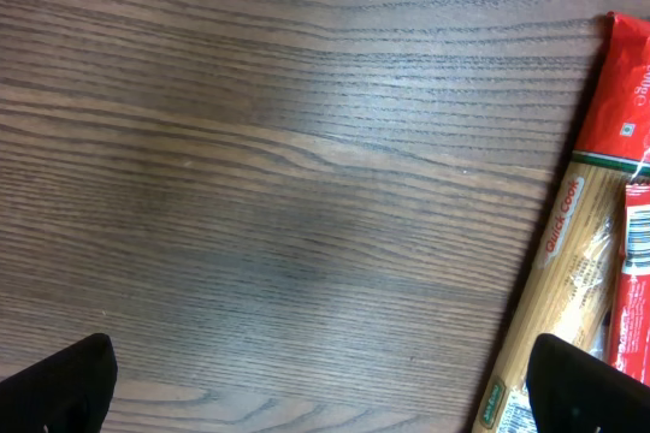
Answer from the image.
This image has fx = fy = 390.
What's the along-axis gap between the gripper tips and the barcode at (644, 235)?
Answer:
8.3 cm
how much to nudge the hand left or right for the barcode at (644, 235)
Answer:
right by 14.9 cm
